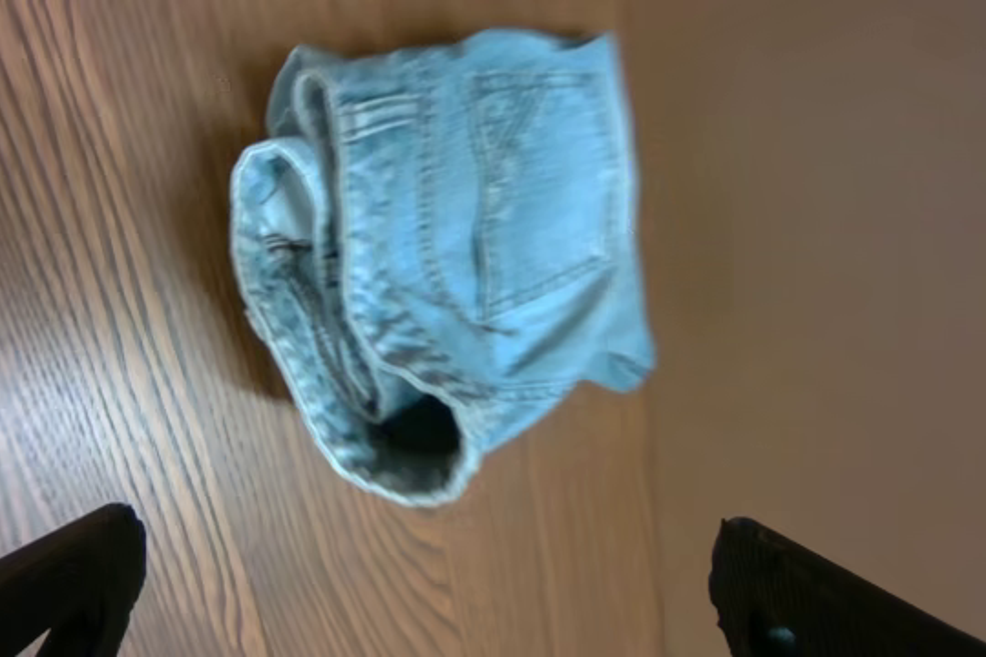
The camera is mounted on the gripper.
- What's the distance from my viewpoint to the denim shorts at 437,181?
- 28.2cm, roughly.
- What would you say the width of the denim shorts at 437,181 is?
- I'd estimate 18.8cm.
